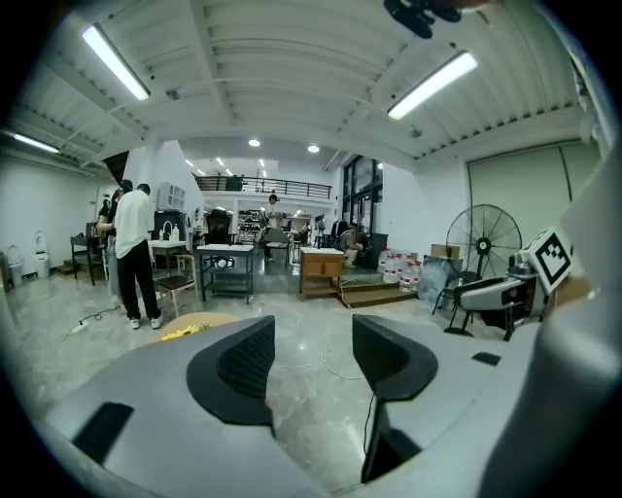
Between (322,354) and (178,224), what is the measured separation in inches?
113.01

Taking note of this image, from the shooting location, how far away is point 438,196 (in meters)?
2.28

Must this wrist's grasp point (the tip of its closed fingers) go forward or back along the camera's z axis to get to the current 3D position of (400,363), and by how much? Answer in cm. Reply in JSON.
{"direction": "back", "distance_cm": 6.2}

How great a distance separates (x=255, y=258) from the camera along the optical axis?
3.35m

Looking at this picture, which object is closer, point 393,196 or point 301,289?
point 301,289

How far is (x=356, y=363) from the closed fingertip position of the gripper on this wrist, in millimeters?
1279

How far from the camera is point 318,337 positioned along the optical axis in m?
1.29

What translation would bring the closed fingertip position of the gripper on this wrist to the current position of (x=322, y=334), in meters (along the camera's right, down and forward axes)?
(0.068, 0.835, 1.245)

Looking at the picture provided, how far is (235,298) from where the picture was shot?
195.0 cm

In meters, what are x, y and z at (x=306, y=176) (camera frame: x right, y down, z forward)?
(-0.330, -2.895, 5.700)

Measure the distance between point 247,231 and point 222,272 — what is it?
139.76 inches

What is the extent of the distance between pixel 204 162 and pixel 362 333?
6331 mm

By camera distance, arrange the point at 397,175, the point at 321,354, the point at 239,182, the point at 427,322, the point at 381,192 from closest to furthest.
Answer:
the point at 321,354 → the point at 427,322 → the point at 397,175 → the point at 381,192 → the point at 239,182

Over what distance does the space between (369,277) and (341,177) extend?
4646 mm

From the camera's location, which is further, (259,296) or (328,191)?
(328,191)

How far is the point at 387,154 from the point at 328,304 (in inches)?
118.91

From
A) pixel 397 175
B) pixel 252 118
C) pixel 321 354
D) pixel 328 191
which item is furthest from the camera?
pixel 328 191

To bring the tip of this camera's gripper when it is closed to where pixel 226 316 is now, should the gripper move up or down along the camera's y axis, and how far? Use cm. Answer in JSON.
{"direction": "down", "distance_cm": 39.5}

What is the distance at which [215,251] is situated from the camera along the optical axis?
1.66 m

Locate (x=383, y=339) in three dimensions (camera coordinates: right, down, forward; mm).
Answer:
(33, 45, 60)

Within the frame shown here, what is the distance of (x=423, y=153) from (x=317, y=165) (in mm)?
4152

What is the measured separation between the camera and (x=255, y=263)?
2958mm

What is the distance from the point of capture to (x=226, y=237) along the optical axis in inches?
108.32

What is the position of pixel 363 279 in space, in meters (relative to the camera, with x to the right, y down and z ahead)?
(0.915, 0.615, 2.607)

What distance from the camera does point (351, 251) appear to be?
3169 millimetres

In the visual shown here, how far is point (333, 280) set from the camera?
2.44m

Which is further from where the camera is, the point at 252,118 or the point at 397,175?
the point at 397,175
